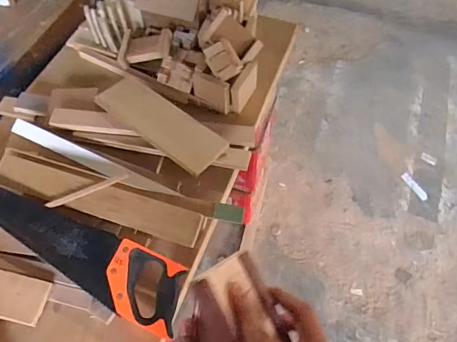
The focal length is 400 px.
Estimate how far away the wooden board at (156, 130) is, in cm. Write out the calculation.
Opposite edges: (107, 88), (214, 161)
Real span ≈ 26.4 cm
Span in pixels = √((214 − 107)² + (161 − 88)²) = 130 px
Distance = focal length × real span / span in pixels = 400 × 26.4 / 130 = 81.2 cm
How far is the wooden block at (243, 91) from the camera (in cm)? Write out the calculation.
Opposite edges: (257, 64), (230, 109)
Real span ≈ 11.6 cm
Span in pixels = √((257 − 230)² + (109 − 64)²) = 52 px
Distance = focal length × real span / span in pixels = 400 × 11.6 / 52 = 89.2 cm
